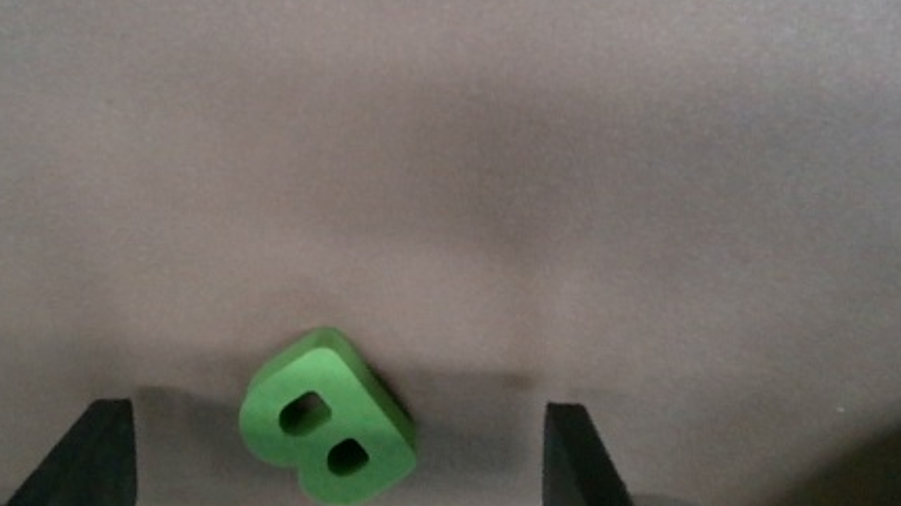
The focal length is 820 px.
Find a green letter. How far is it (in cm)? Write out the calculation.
Location: (324, 420)
Opposite edges: (270, 359), (379, 492)
Size in pixels = sqrt((379 - 270)^2 + (492 - 359)^2) = 172 px
True size ≈ 3.3 cm
Depth = focal length * true size / size in pixels = 820 * 3.3 / 172 = 15.7 cm
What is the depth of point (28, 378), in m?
0.15
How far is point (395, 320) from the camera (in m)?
0.15
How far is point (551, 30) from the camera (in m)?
0.14
